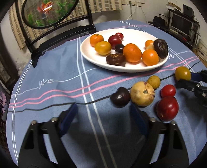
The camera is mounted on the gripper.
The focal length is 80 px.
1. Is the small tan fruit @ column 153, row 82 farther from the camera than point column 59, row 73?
no
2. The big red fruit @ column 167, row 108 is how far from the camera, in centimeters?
roughly 7.7 centimeters
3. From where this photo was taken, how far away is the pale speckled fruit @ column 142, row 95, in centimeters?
roughly 10.3 centimeters
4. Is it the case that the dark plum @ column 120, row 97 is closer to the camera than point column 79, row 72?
yes
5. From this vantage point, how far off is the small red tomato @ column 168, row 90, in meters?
roughly 0.100 meters
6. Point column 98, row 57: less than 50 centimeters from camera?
yes
